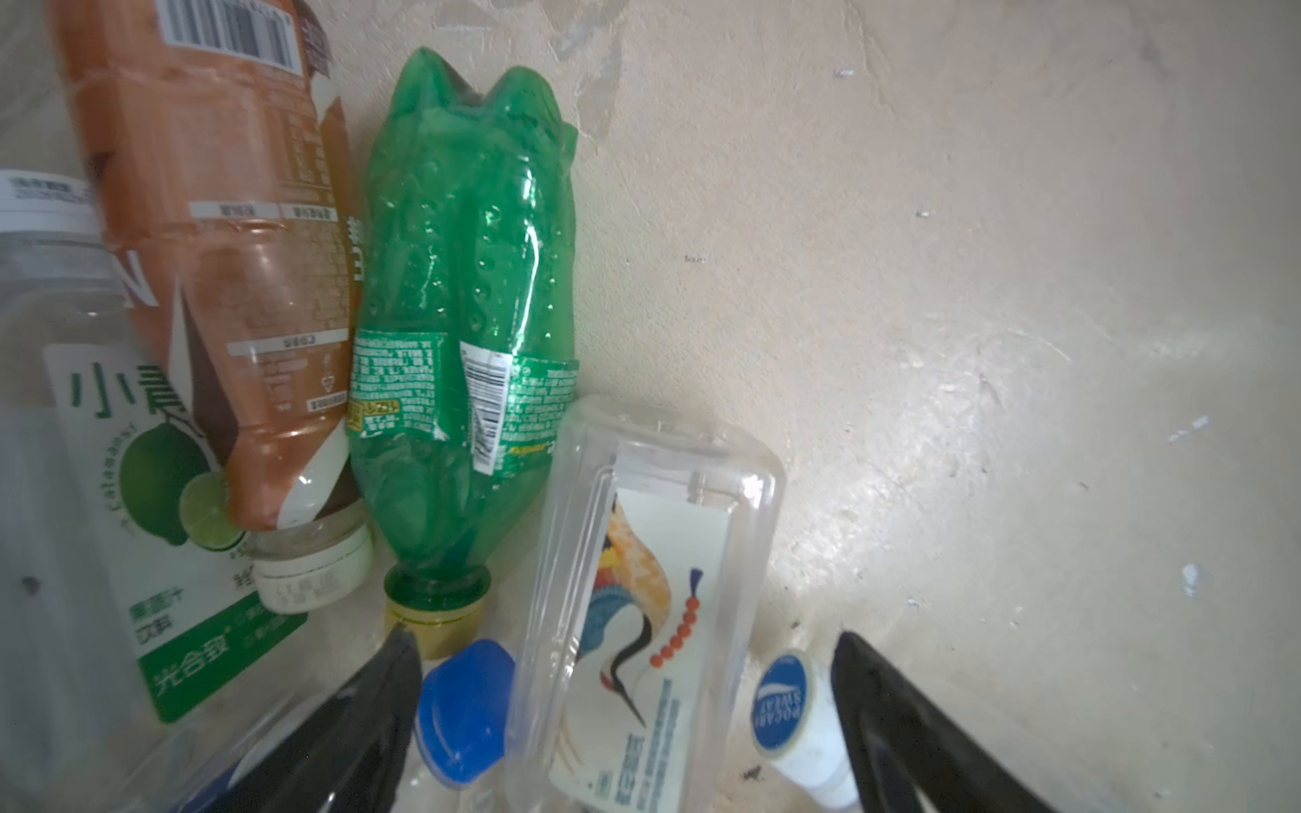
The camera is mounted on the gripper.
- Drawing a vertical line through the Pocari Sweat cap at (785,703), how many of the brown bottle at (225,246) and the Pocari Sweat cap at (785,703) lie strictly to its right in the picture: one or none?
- none
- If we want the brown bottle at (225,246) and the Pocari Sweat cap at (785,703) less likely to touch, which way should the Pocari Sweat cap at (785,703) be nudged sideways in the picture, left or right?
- right
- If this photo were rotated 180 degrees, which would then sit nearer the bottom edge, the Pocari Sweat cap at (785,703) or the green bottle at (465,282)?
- the green bottle
